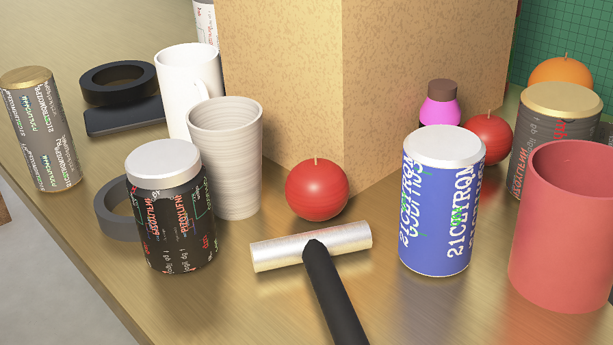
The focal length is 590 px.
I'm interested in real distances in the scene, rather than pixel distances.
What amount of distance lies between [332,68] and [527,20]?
563 mm

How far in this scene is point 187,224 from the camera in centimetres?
50.8

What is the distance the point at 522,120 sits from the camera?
568mm

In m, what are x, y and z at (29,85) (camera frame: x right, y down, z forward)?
(-0.278, -0.087, 0.590)

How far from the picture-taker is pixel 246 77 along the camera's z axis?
665 millimetres

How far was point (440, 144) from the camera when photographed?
476 millimetres

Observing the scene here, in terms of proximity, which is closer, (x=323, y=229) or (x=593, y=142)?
(x=593, y=142)

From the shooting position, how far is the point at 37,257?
2.007 metres

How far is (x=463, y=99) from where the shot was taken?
2.327 ft

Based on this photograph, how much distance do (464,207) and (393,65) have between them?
18.0 cm

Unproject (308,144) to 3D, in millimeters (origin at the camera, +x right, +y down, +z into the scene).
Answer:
(3, -30, 627)

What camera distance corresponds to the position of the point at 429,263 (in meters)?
0.509

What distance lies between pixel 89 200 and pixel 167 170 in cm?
20.6

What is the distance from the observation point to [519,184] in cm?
59.6

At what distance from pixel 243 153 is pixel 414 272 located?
192mm

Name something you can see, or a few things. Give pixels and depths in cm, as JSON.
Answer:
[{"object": "mug", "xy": [565, 227], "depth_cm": 43.8}, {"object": "jar", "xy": [172, 205], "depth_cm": 49.2}, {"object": "can", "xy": [41, 127], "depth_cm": 61.4}]

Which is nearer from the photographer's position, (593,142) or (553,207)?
(553,207)
